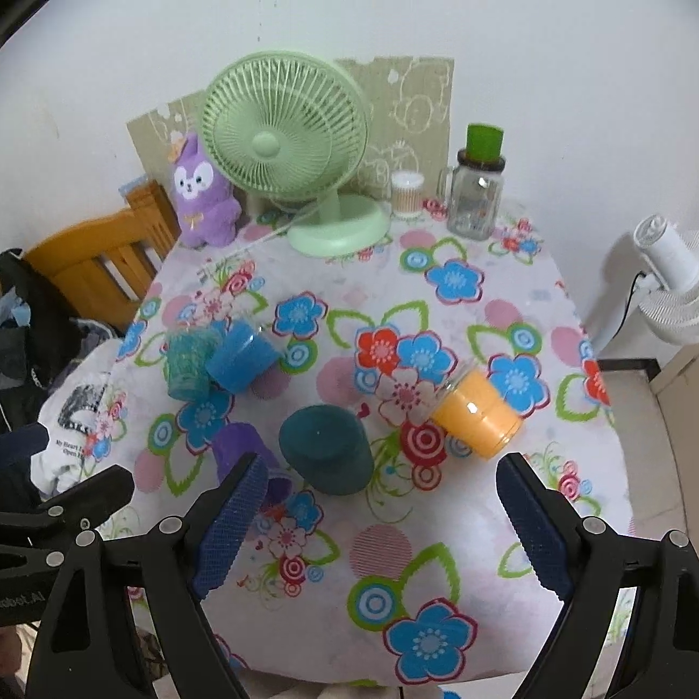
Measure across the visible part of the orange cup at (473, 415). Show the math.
Real span ~ 5.7 cm
Edge pixels: (454, 435), (498, 392)
Span in the image = sqrt((498 - 454)**2 + (435 - 392)**2) = 62 px
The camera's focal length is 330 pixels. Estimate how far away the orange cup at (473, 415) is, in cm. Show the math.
Distance = focal length * real span / span in the image = 330 * 5.7 / 62 = 30.3 cm
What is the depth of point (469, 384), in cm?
28.9
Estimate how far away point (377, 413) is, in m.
0.351
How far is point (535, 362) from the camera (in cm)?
37.5
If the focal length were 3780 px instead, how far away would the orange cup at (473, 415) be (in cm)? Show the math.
Distance = focal length * real span / span in the image = 3780 * 5.7 / 62 = 347.5 cm
